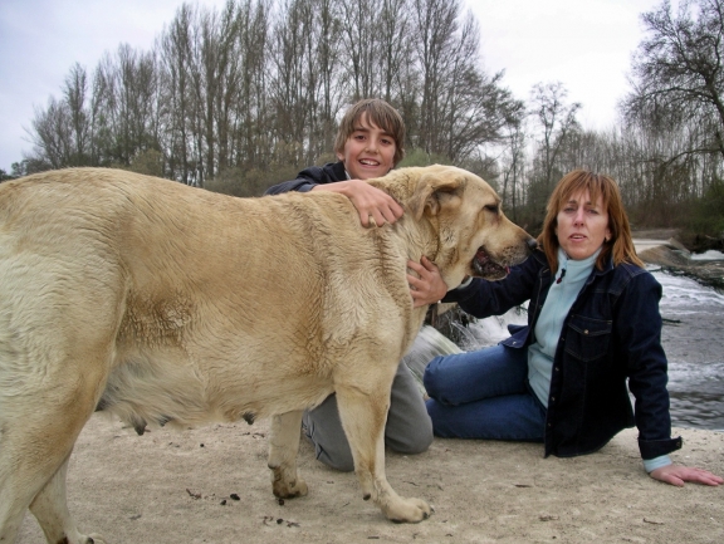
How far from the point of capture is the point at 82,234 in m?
2.29

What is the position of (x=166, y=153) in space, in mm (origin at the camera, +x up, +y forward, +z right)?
(5011, 24521, -8285)

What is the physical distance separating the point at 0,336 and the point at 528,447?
341cm

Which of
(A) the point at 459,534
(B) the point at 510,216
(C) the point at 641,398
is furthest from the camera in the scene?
(B) the point at 510,216

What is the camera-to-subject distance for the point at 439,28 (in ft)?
82.6

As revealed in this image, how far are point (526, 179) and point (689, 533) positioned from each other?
31809 mm

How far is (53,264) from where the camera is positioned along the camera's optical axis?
223 centimetres

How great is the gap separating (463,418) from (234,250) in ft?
8.36

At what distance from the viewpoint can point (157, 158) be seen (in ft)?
73.9

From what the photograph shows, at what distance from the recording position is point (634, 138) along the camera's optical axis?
34887 millimetres

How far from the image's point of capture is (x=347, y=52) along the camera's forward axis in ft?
81.2

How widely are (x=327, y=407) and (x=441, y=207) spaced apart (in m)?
1.72

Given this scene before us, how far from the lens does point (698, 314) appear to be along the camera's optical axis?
1289 cm

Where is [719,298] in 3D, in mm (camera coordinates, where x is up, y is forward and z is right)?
(-665, 14594, 9021)

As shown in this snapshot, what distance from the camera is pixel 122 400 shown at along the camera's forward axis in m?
2.51

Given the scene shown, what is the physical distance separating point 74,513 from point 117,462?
0.71 m

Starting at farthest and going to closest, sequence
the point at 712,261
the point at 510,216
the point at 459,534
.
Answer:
the point at 510,216 → the point at 712,261 → the point at 459,534

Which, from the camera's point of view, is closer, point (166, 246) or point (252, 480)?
point (166, 246)

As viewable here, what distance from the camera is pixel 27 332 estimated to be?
216 cm

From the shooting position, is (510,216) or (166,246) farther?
(510,216)

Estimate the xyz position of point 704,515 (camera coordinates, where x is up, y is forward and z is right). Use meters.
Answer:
(-1.29, 3.07, 1.82)

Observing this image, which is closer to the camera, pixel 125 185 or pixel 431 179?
pixel 125 185

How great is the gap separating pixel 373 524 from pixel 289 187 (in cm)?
225
